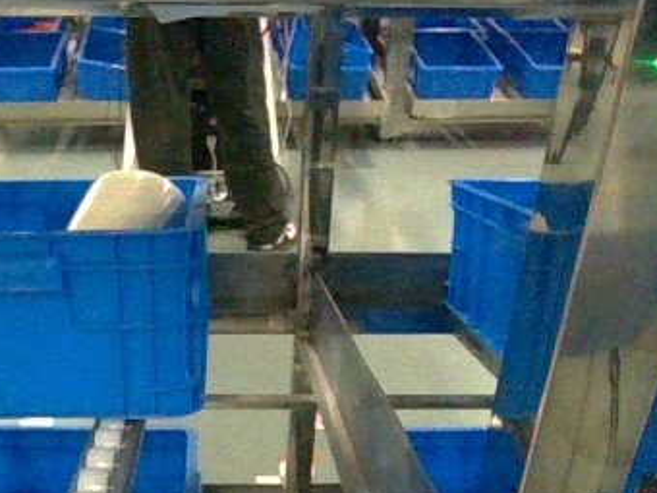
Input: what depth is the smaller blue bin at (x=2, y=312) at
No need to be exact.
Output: Approximately 60 centimeters.
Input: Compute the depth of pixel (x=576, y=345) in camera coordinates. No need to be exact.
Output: The camera is 25 centimeters from pixel (x=576, y=345).
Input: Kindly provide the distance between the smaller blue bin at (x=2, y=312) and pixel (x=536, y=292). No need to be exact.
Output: I'd say 47 centimeters.
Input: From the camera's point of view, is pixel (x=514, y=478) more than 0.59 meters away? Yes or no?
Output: No
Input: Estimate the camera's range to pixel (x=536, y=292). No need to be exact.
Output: Approximately 27 centimeters.
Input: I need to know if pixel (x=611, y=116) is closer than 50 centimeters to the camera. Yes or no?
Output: Yes
